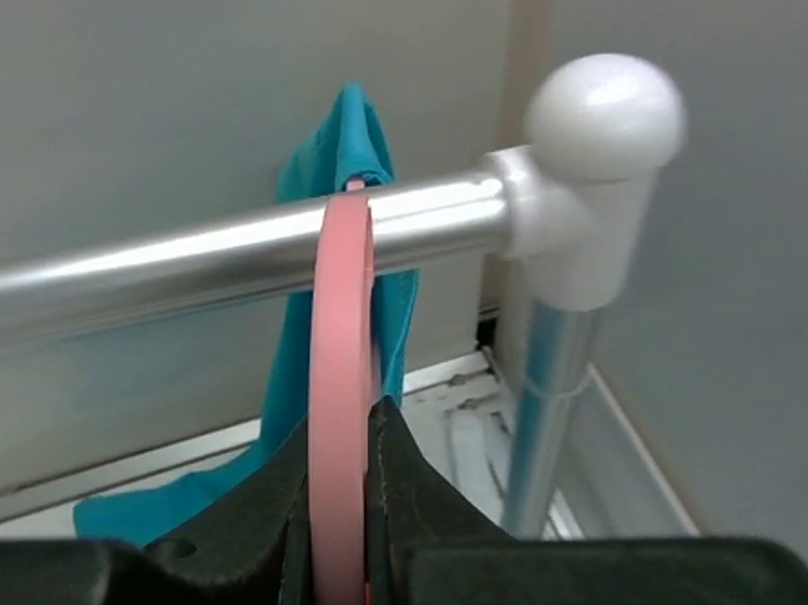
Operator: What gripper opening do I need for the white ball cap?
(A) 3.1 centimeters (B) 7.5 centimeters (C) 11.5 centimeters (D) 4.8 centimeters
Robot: A
